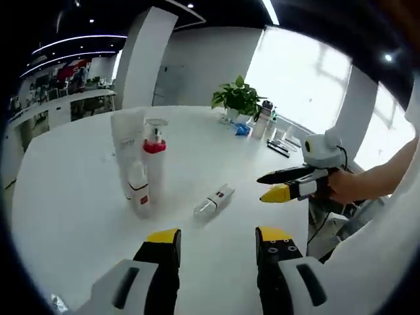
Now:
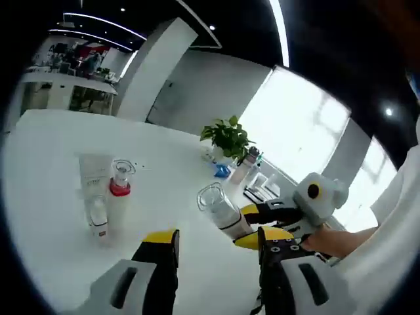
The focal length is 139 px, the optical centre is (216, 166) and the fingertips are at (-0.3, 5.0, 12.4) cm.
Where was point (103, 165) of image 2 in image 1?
[135, 123]
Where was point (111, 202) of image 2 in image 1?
[148, 163]
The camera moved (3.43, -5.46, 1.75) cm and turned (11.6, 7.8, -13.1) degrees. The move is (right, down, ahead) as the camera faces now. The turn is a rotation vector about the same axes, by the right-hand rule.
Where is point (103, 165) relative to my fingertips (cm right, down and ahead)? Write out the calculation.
In image 1: (135, 123)
Lens distortion: too large to triangulate
Depth by eye ≈ 14.9 cm
Right of the camera ≈ -16.0 cm
Down from the camera ≈ -0.1 cm
Offset = (right, down, depth) - fingertips = (-16.0, -0.1, 14.9) - (-0.3, 5.0, 12.4) = (-15.7, -5.1, 2.5) cm
Would closing now pinch that exact spot? no
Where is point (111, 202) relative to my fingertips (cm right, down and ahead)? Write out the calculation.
In image 1: (148, 163)
Lens distortion: too large to triangulate
Depth by eye ≈ 18.0 cm
Right of the camera ≈ -17.6 cm
Down from the camera ≈ 6.1 cm
Offset = (right, down, depth) - fingertips = (-17.6, 6.1, 18.0) - (-0.3, 5.0, 12.4) = (-17.3, 1.1, 5.6) cm
Would closing now pinch that exact spot? no
